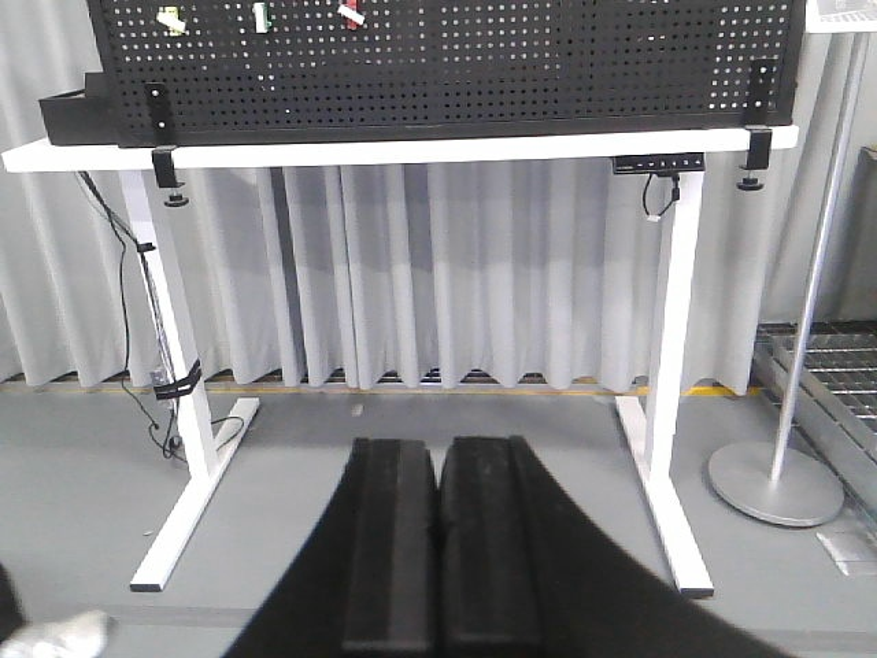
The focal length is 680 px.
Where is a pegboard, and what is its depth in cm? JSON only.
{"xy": [433, 69], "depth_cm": 97.3}
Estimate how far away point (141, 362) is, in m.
2.032
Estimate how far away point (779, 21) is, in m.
0.932
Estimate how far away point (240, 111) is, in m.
1.010
